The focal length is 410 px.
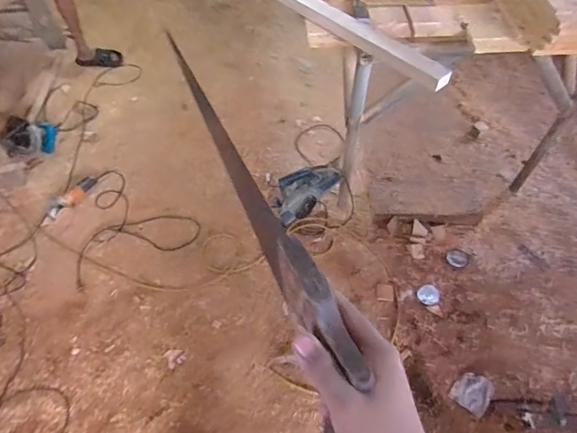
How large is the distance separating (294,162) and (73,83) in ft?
4.811

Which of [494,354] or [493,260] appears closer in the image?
[494,354]

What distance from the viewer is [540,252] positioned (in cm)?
173.1

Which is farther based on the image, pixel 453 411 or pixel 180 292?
pixel 180 292

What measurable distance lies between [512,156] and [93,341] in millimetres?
2097

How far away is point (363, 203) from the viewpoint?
1.838 m

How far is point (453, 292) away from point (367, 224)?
0.447 m

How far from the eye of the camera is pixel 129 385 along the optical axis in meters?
1.433

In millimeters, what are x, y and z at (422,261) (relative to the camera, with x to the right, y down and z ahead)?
(556, 186, 1693)

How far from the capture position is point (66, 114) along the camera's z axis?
2.252 metres

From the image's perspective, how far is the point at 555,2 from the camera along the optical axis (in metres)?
1.119

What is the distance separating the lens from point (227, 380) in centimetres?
145.5

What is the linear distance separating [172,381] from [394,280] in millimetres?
926

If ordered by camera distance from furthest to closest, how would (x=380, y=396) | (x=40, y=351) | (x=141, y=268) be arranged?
(x=141, y=268) > (x=40, y=351) > (x=380, y=396)

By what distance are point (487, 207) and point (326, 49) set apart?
1.290 metres

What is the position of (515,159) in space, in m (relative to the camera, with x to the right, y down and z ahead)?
(1.145, -0.288, 2.064)

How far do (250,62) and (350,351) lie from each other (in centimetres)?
256.6

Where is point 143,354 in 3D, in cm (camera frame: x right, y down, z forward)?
(-53.0, 50.4, 149.7)

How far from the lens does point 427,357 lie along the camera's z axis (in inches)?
57.90

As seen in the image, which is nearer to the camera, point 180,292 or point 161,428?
point 161,428

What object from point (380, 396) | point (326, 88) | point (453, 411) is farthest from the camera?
point (326, 88)

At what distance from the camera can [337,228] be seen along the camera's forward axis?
1.806 meters

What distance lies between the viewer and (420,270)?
5.492ft
